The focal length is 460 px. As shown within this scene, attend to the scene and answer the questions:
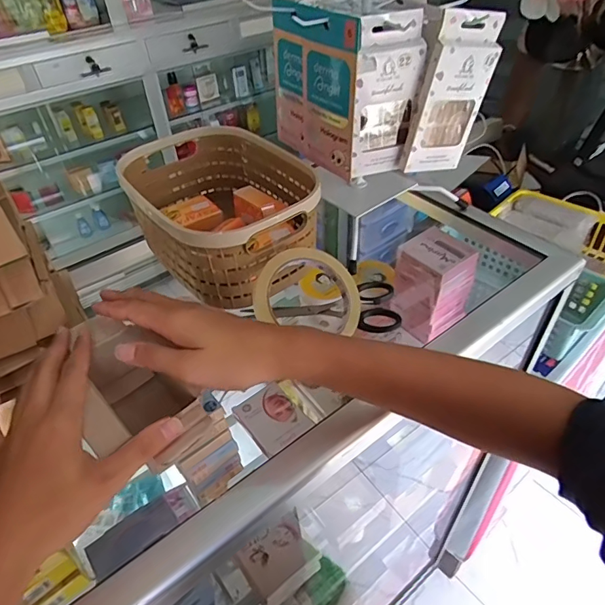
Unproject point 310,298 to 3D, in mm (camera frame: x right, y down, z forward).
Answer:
(11, -5, 690)

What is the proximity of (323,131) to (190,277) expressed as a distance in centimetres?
19.8

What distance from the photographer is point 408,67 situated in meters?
0.41

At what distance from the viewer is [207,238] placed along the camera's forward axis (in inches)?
15.50

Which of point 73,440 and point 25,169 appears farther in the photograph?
point 25,169

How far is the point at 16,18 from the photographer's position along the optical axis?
4.964ft

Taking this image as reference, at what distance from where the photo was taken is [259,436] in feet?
1.94

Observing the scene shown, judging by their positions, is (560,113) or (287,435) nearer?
(287,435)

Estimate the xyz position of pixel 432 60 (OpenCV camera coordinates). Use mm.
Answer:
(115, -214, 406)

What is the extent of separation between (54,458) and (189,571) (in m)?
0.32

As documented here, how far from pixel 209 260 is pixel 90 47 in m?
1.48

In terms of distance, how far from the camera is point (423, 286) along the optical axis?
0.61 meters

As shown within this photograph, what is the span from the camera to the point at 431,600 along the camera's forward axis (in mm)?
1162

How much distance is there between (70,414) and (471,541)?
1.03m

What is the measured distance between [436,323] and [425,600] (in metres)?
0.90

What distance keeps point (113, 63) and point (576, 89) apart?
138.9 centimetres

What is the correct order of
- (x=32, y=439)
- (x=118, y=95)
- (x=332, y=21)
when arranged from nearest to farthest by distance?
(x=32, y=439) < (x=332, y=21) < (x=118, y=95)

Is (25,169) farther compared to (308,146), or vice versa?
(25,169)

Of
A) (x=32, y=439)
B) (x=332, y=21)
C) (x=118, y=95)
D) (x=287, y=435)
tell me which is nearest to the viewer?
(x=32, y=439)

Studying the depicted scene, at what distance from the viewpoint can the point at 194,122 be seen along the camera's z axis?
1.91 m

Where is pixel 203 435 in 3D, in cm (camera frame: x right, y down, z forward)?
(-6.6, 8.9, 30.7)

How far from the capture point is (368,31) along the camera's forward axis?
394 millimetres

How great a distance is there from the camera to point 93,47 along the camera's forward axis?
4.922 feet
